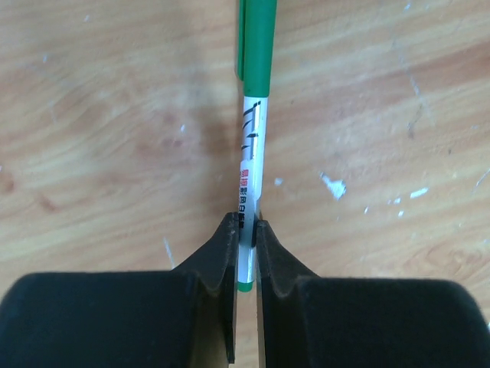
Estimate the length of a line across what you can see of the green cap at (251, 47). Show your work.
Actual span ~ 1.4 cm
Endpoints: (238, 47), (272, 49)
Apparent span = sqrt((272 - 238)**2 + (49 - 47)**2) = 34 px
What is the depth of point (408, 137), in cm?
13.7
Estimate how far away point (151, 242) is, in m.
0.16
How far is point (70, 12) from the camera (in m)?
0.12
